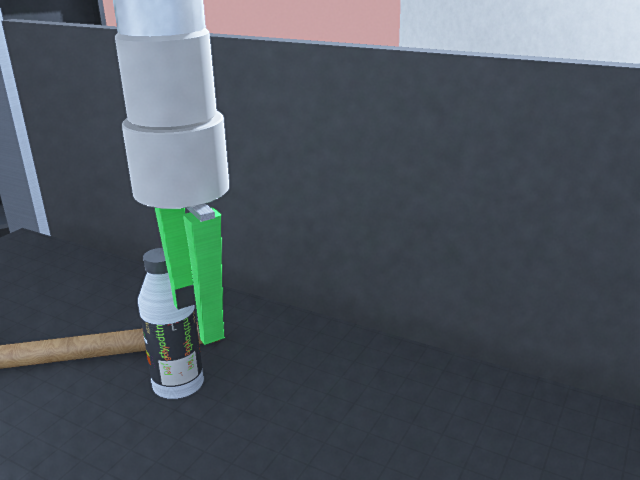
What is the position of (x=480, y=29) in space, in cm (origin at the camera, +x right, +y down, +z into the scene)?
(114.0, -149.5, 454.5)

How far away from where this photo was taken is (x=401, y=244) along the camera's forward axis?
753mm

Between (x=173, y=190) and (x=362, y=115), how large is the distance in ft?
1.031

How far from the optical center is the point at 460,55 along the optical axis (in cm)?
63.1

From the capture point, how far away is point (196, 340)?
2.111ft

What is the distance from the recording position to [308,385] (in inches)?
26.14

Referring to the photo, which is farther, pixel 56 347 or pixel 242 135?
pixel 242 135

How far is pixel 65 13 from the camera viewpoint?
218.6 centimetres

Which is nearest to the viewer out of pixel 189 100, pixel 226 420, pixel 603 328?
pixel 189 100

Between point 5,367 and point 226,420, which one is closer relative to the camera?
point 226,420

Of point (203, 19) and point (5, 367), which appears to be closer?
point (203, 19)

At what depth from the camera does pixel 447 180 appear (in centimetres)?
69.2

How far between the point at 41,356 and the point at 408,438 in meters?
0.400

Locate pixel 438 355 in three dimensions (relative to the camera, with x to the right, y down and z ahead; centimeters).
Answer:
(13.1, 12.7, 70.5)

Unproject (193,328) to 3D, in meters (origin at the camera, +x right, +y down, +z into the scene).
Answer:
(-0.125, 0.088, 0.634)

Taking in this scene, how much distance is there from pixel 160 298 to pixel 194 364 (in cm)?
8.7

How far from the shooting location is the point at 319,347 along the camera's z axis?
0.723m

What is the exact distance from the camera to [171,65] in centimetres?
42.3

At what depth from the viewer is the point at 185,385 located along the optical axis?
647 millimetres

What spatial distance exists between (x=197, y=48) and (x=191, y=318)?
0.288m

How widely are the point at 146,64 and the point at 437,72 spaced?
33.1cm

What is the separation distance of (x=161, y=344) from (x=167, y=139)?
9.97 inches

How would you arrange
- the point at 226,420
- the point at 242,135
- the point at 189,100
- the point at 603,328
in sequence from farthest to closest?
the point at 242,135 > the point at 603,328 > the point at 226,420 > the point at 189,100
